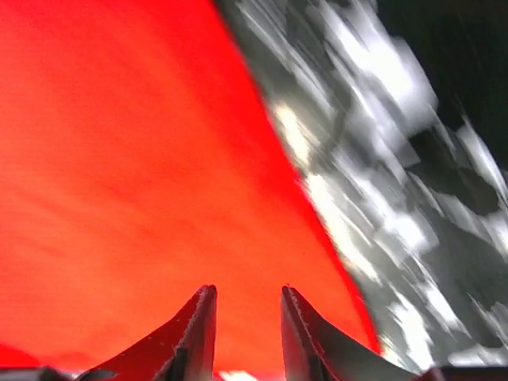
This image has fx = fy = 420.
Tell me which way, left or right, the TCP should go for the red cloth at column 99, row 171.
Hmm, left.
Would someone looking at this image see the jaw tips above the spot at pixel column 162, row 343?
Yes.
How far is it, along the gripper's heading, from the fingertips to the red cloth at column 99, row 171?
Something like 0.098 metres.
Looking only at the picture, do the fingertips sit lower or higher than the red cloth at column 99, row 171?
In the picture, the fingertips appear lower than the red cloth at column 99, row 171.
